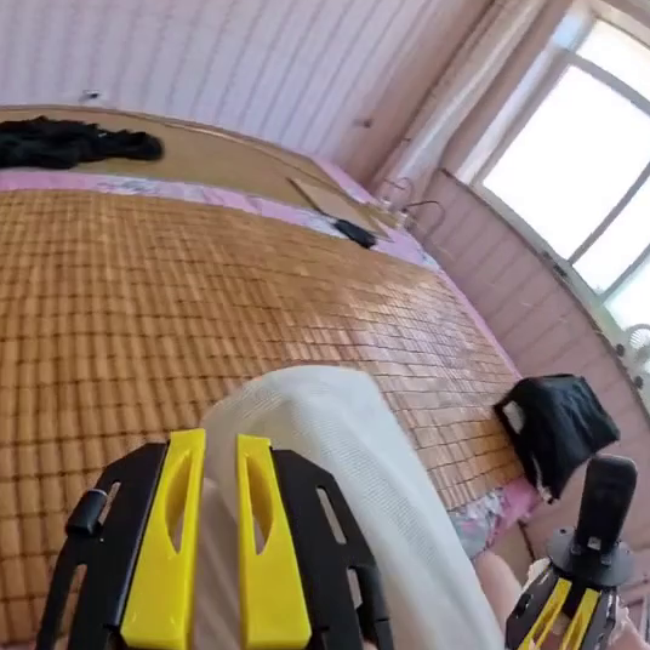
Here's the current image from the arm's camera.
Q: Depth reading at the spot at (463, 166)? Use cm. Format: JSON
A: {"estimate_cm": 203.6}
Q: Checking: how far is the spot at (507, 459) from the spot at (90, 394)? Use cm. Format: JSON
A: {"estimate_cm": 89.4}
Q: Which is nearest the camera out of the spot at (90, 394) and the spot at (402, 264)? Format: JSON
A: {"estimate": "spot at (90, 394)"}
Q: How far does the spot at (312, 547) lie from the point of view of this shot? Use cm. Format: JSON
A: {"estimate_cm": 7.0}
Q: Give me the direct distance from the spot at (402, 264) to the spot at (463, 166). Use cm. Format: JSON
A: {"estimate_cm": 123.6}
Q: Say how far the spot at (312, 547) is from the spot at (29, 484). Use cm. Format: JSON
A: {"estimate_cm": 31.9}
